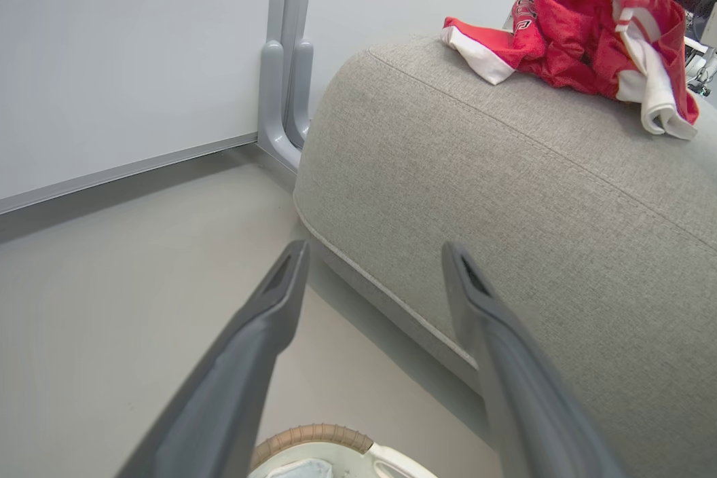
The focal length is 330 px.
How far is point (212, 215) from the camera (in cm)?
53.8
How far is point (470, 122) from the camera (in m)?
0.28
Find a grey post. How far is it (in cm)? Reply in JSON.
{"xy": [284, 89], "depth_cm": 59.8}
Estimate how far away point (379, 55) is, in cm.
32.4
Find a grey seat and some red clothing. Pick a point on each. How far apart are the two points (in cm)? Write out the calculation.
Grey seat: at (542, 204), depth ≈ 25.2 cm
Red clothing: at (576, 47), depth ≈ 26.5 cm
Gap in the image plane ≈ 13.5 cm
Depth gap = 26.5 - 25.2 = 1.3 cm
Distance = sqrt(gap in the image plane^2 + depth gap^2) = sqrt(13.5^2 + 1.3^2) = 13.6 cm
